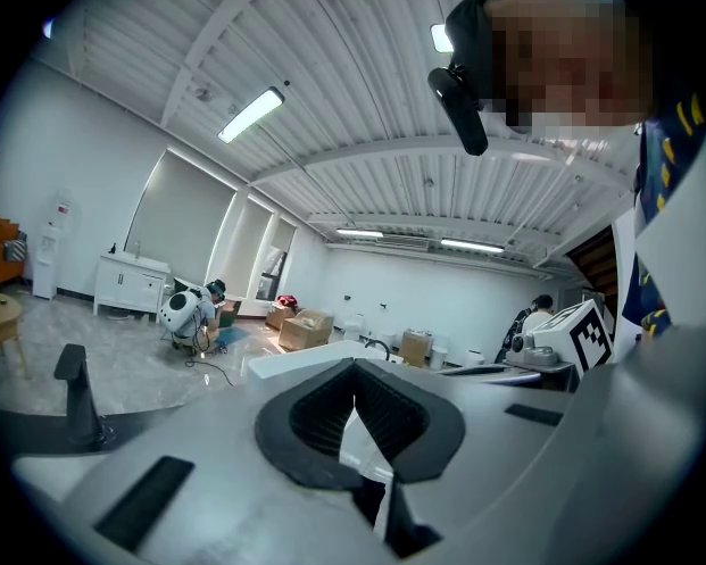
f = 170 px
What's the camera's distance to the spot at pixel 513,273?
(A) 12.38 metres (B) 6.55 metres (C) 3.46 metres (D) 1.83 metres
C
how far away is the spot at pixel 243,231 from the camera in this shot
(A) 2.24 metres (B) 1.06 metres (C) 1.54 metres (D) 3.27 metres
D
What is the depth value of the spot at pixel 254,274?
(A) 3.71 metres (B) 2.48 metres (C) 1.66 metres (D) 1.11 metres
A
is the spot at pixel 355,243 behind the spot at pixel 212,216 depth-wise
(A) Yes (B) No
A
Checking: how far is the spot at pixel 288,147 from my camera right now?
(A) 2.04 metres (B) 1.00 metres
A
